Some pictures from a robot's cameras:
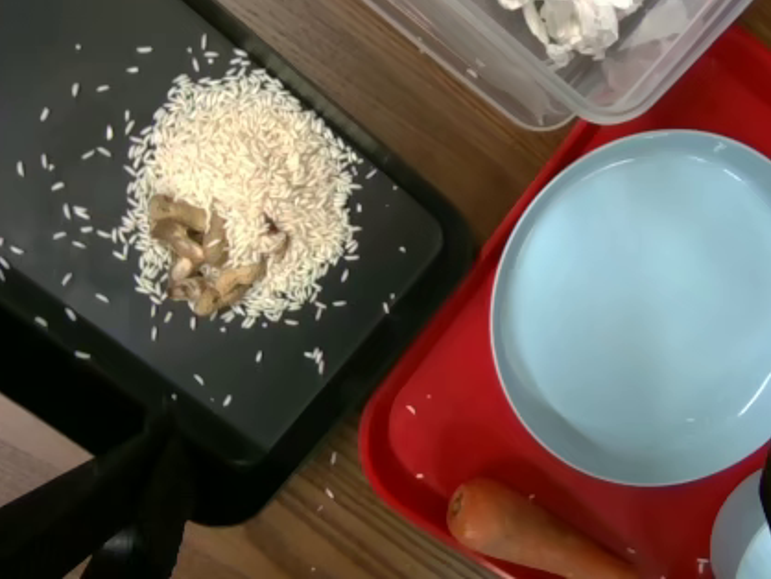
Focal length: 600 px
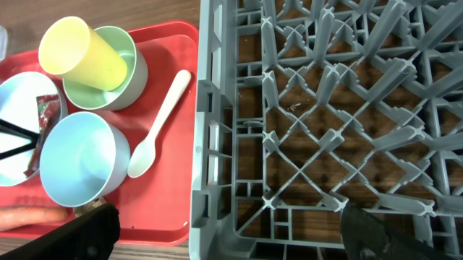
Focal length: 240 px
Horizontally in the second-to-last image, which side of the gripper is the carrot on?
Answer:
right
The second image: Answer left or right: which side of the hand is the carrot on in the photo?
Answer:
left
